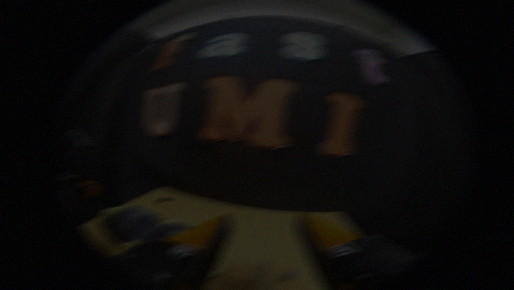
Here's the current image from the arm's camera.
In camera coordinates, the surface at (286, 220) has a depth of 58.8 cm.
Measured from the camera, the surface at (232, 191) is 63.1 cm away.
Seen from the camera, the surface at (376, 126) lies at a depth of 48.4 cm.
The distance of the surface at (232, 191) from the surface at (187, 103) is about 50.0 cm.
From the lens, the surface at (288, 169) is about 57.0 cm away.
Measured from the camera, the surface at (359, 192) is 55.1 cm away.
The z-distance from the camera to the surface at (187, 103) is 58.2 cm.
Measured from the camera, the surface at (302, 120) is 52.7 cm away.
